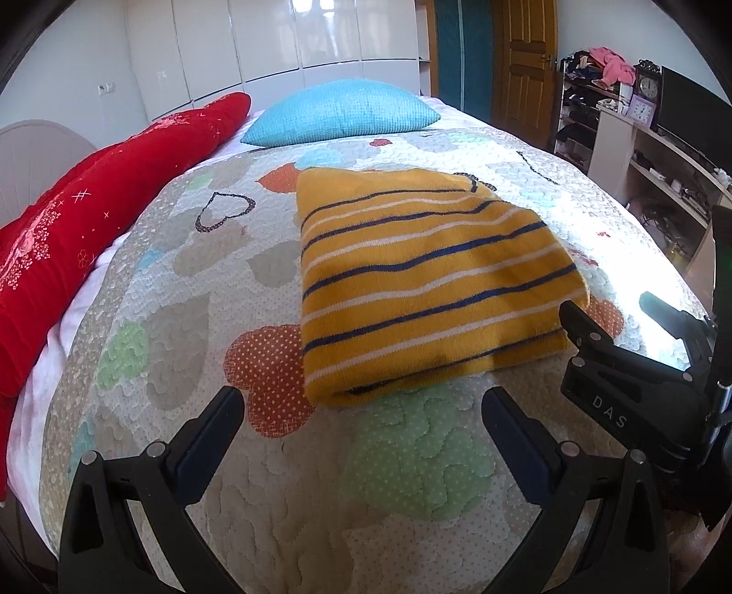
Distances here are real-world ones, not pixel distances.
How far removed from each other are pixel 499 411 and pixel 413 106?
24.19 inches

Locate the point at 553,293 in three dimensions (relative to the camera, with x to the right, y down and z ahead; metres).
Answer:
(0.137, -0.009, 0.169)

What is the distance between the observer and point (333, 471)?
142 millimetres

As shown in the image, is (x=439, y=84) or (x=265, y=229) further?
(x=439, y=84)

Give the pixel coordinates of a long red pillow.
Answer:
(92, 220)

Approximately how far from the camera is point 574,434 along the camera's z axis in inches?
5.31

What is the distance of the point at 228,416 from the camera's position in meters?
0.09

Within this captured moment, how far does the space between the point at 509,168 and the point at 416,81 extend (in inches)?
73.53

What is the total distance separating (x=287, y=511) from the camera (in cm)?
12.7

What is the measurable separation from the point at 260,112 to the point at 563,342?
143.5 centimetres

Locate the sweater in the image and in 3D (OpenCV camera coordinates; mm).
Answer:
(421,279), at (37, -17, 174)

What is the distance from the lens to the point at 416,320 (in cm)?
16.1

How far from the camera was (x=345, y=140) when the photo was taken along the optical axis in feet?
1.63

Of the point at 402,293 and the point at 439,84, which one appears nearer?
the point at 402,293

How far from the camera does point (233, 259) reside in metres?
0.29

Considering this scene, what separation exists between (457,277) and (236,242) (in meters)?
0.27

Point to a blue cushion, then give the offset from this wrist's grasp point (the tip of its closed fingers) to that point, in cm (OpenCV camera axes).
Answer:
(341,110), offset (-4.5, -44.3, 35.2)

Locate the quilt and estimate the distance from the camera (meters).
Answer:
(183, 293), 0.264 meters

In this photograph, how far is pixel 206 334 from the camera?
22.4cm

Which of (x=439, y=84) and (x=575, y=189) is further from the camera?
(x=439, y=84)

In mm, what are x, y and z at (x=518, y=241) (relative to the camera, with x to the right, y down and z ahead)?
(117, -48, 185)
